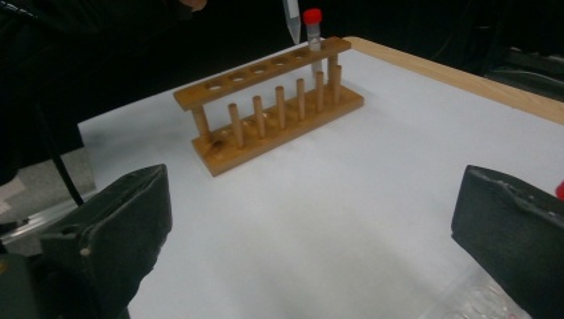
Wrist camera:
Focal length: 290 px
the wooden tube rack at x=228, y=145 width estimate: 104 mm
depth of the wooden tube rack at x=228, y=145: 358 mm
physical length of the wooden tube rack at x=228, y=145: 196 mm
depth reading for the red cap at x=311, y=13: 349 mm
